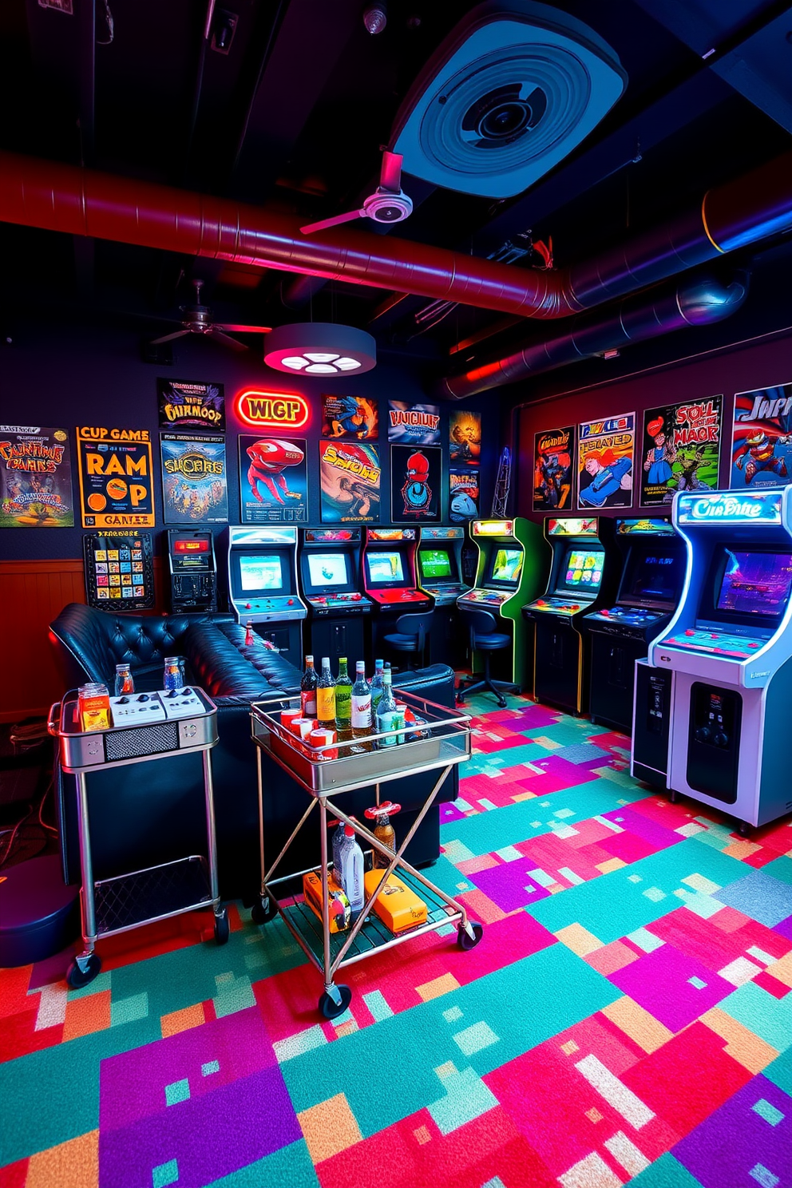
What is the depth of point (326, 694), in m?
2.225
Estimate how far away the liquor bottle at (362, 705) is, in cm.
214.1
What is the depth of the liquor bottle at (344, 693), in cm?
228.9
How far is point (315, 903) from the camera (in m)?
2.225
